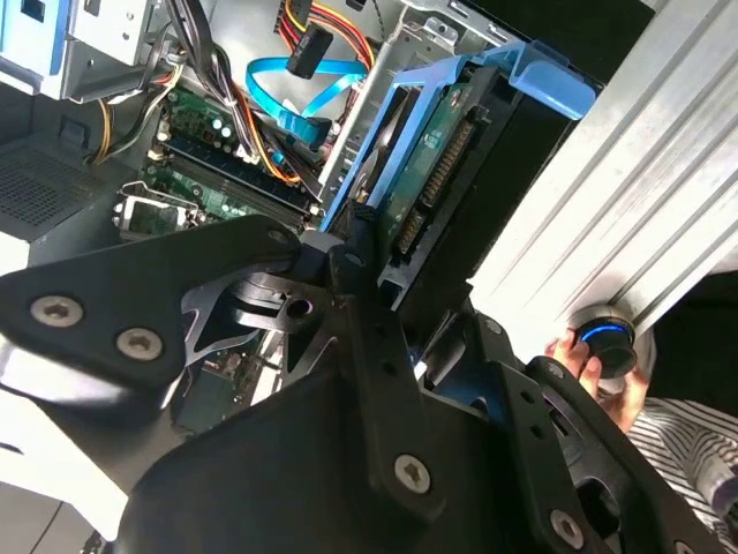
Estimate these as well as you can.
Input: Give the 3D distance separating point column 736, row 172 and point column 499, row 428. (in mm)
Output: approx. 464 mm
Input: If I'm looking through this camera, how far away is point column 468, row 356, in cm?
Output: approx. 11.4 cm
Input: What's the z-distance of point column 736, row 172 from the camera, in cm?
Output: approx. 40.9 cm
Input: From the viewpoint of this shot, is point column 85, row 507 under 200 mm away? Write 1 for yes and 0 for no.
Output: 1
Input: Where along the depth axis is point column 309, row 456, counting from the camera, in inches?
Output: approx. 2.6 in
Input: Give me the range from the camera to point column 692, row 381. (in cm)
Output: approx. 72.0 cm
